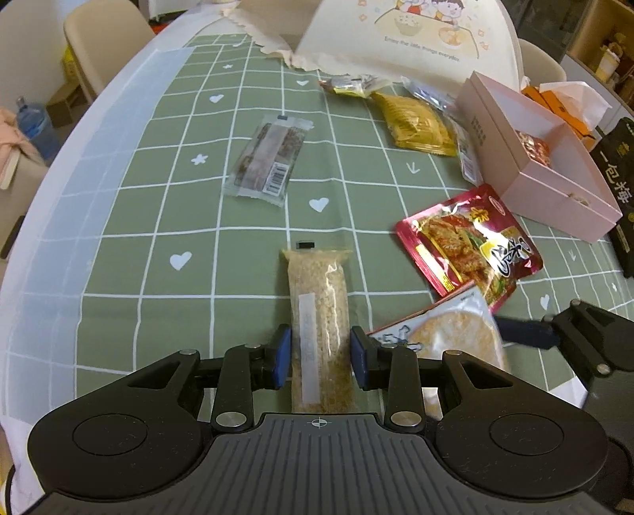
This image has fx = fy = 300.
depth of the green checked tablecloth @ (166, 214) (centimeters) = 19
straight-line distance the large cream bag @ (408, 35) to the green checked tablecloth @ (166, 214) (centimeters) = 39
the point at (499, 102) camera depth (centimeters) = 31
